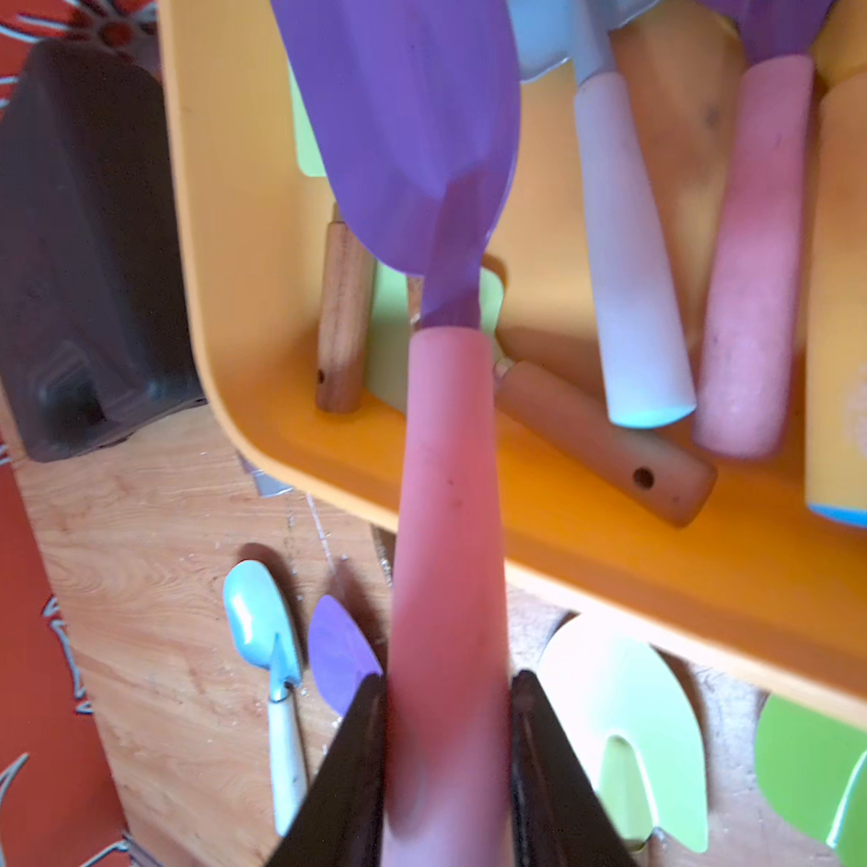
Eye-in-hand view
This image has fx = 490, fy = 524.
Any idea how wide the handle @ (646, 368) is? Use a full sentence.
The width across the handle @ (646, 368) works out to 22 mm.
